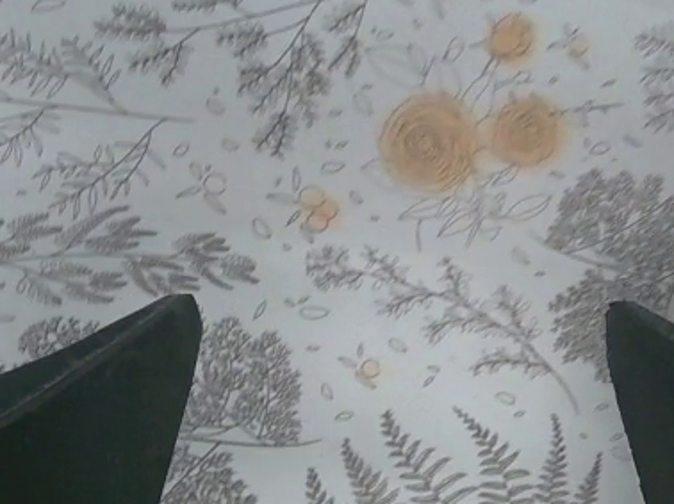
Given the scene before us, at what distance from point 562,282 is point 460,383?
0.06m

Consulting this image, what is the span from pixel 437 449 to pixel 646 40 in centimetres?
19.3

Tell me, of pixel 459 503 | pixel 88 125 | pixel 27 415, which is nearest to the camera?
pixel 27 415

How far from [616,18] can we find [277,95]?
145 millimetres

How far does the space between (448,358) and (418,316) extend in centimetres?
2.2

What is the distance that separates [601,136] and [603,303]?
2.80 inches

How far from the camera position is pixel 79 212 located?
0.882 feet

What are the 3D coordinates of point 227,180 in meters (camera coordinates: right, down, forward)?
(-0.041, -0.027, 0.272)

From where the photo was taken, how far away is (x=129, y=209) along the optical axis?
0.27m

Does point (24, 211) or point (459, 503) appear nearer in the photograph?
point (24, 211)

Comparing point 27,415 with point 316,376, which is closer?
point 27,415

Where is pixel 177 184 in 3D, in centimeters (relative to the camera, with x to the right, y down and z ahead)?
(-6.0, -2.6, 27.1)

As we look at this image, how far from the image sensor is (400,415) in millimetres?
284

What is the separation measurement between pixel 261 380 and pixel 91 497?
0.568ft

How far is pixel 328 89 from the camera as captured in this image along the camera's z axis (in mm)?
273

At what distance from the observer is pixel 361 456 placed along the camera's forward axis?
0.932 ft

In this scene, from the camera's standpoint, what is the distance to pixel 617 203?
11.26 inches

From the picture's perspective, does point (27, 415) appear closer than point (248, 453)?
Yes

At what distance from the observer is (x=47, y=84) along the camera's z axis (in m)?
0.27

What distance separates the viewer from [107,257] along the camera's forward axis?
0.27m

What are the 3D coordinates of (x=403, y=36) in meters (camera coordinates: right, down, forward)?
(0.027, -0.086, 0.274)

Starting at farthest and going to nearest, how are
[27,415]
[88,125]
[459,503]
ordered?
[459,503]
[88,125]
[27,415]

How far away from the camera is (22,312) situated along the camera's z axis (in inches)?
10.61
